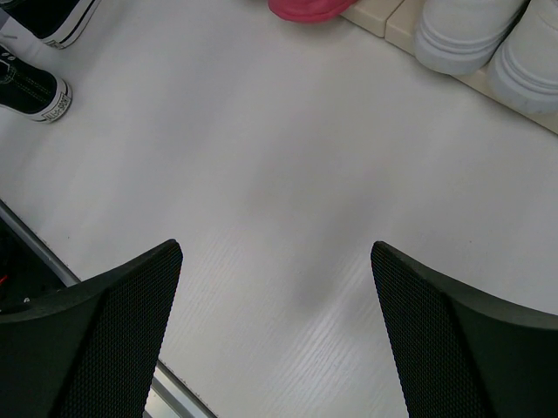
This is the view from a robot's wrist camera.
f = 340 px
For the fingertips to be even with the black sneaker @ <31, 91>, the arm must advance 28.0 centimeters.
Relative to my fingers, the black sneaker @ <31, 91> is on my left.
